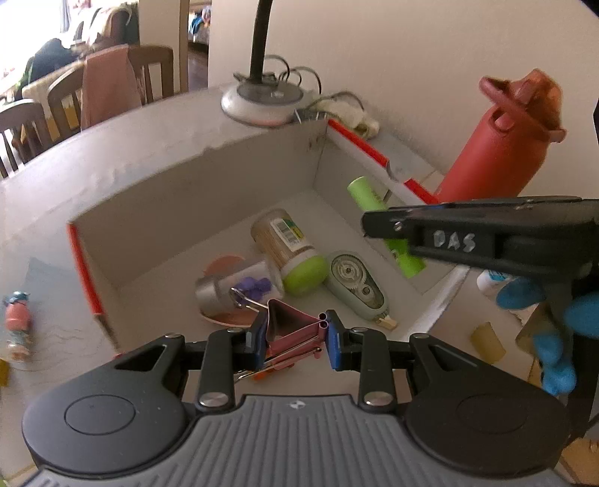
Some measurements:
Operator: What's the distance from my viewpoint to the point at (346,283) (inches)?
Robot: 10.5 in
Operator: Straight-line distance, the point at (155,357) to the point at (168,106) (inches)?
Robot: 19.8 in
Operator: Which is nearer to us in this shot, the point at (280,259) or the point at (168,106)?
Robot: The point at (280,259)
